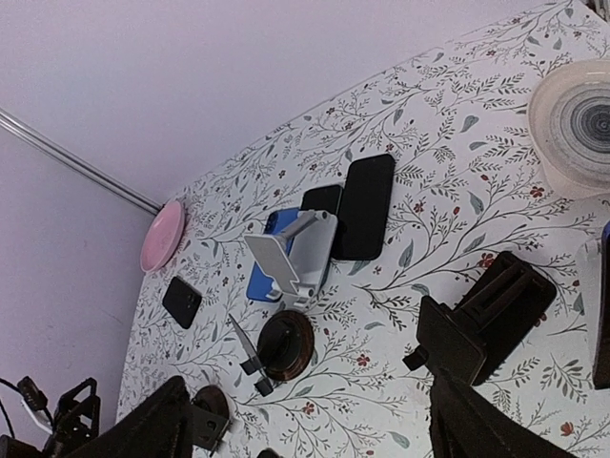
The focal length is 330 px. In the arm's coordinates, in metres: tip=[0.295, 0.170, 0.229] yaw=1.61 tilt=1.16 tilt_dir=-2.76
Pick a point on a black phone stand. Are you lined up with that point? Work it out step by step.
Black phone stand: at (467, 341)
Spot straight below the gripper: (467, 394)
Gap right in the picture ≈ 0.023 m
Gap up in the picture ≈ 0.034 m
Picture right, in the arm's axes = (cos(yaw), sin(yaw)) = (cos(1.61), sin(1.61)) = (-0.039, 0.999)
Picture up, in the arm's axes = (-sin(yaw), cos(yaw)) = (-0.999, -0.039)
Move = gap right * picture right + gap up * picture up = 0.023 * (-0.039, 0.999) + 0.034 * (-0.999, -0.039) = (-0.035, 0.022) m
Target = tip + move = (0.295, 0.170) + (-0.035, 0.022) = (0.260, 0.192) m
Distance to move = sqrt((-0.035)^2 + 0.022^2) = 0.041 m
Lined up (within 0.02 m)? 0.041 >= 0.02, so no
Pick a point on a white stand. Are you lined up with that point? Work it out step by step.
White stand: at (289, 277)
Spot straight below the gripper: (467, 394)
Gap right in the picture ≈ -0.163 m
Gap up in the picture ≈ 0.156 m
Picture right, in the arm's axes = (cos(yaw), sin(yaw)) = (cos(1.61), sin(1.61)) = (-0.039, 0.999)
Picture up, in the arm's axes = (-sin(yaw), cos(yaw)) = (-0.999, -0.039)
Move = gap right * picture right + gap up * picture up = -0.163 * (-0.039, 0.999) + 0.156 * (-0.999, -0.039) = (-0.149, -0.169) m
Target = tip + move = (0.295, 0.170) + (-0.149, -0.169) = (0.146, 0.001) m
Distance to move = sqrt((-0.149)^2 + (-0.169)^2) = 0.225 m
Lined up (within 0.02 m)? 0.225 >= 0.02, so no
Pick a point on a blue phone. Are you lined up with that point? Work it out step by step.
Blue phone: at (257, 288)
Spot straight below the gripper: (467, 394)
Gap right in the picture ≈ -0.263 m
Gap up in the picture ≈ 0.182 m
Picture right, in the arm's axes = (cos(yaw), sin(yaw)) = (cos(1.61), sin(1.61)) = (-0.039, 0.999)
Picture up, in the arm's axes = (-sin(yaw), cos(yaw)) = (-0.999, -0.039)
Move = gap right * picture right + gap up * picture up = -0.263 * (-0.039, 0.999) + 0.182 * (-0.999, -0.039) = (-0.172, -0.270) m
Target = tip + move = (0.295, 0.170) + (-0.172, -0.270) = (0.123, -0.100) m
Distance to move = sqrt((-0.172)^2 + (-0.270)^2) = 0.320 m
Lined up (within 0.02 m)? 0.320 >= 0.02, so no
